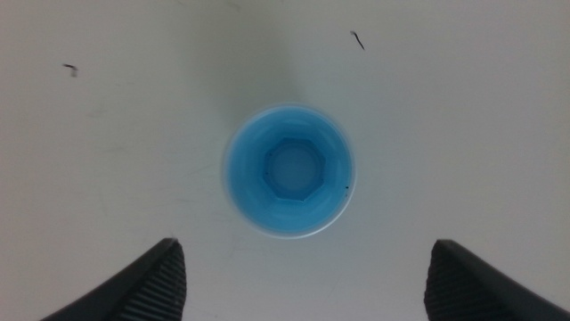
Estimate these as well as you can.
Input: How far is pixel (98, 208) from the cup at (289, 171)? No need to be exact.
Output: Approximately 15 cm
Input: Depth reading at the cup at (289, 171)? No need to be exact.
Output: Approximately 30 cm
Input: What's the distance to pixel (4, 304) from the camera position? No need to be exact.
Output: Approximately 31 cm
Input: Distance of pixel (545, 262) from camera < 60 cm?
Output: Yes
